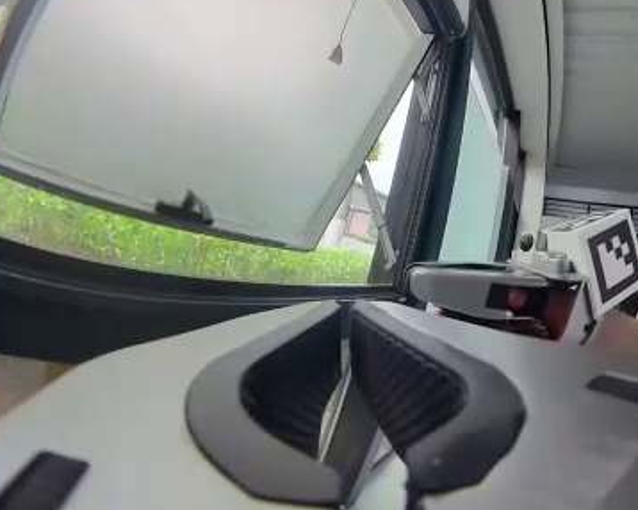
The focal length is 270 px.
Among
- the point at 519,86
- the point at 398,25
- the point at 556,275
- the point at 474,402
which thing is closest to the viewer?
the point at 474,402

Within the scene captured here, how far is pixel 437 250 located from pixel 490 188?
1.326 meters

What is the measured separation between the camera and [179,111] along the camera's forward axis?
432mm

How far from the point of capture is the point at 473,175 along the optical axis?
1196 mm

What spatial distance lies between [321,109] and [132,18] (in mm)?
451

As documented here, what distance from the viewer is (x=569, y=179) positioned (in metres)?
3.019

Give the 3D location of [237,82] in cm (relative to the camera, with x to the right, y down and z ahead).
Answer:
(-17.2, -33.1, 45.3)

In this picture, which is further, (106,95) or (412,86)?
(412,86)

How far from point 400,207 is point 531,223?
2.740m

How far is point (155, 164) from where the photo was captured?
47.4 cm

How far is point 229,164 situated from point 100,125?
0.269 metres

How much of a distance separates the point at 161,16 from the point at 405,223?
67.1cm

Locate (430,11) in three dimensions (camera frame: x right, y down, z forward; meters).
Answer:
(0.293, -0.629, 0.479)

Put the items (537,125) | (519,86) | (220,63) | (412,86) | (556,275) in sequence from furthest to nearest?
(537,125)
(519,86)
(412,86)
(220,63)
(556,275)

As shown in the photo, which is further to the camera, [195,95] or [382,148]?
[382,148]

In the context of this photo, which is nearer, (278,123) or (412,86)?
(278,123)

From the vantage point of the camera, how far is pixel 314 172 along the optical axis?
0.709 m

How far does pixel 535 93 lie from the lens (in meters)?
1.440

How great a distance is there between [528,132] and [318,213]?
263.0cm

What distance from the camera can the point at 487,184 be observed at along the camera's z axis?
4.849 ft

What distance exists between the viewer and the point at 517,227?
2522 mm

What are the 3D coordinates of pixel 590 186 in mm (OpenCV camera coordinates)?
(4254, -769, 2950)

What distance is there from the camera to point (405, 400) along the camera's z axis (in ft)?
0.282
